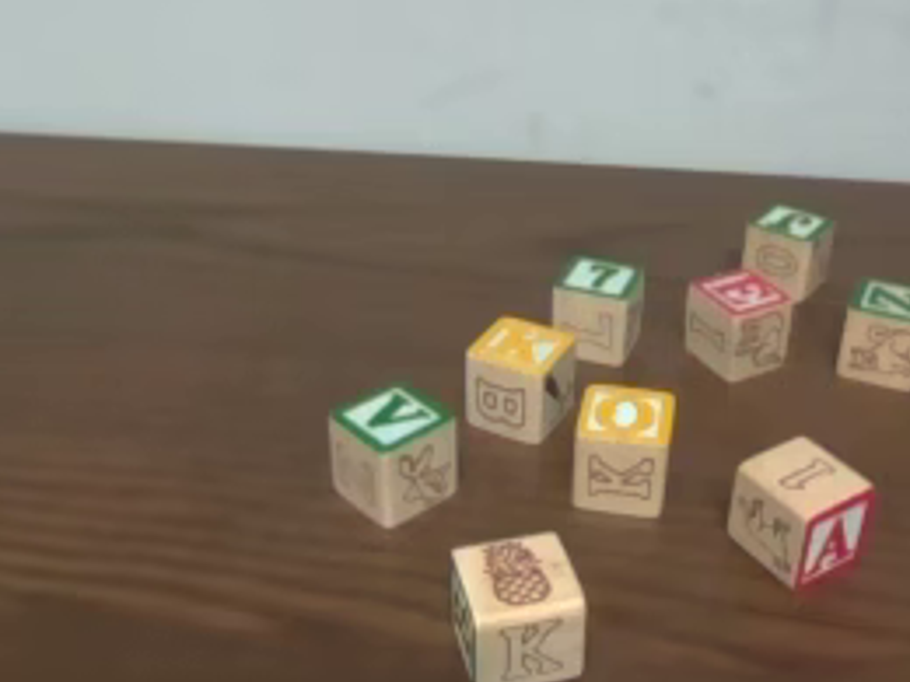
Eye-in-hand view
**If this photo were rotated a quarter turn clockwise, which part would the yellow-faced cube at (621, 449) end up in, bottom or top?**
bottom

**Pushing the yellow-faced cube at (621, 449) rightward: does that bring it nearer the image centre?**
no

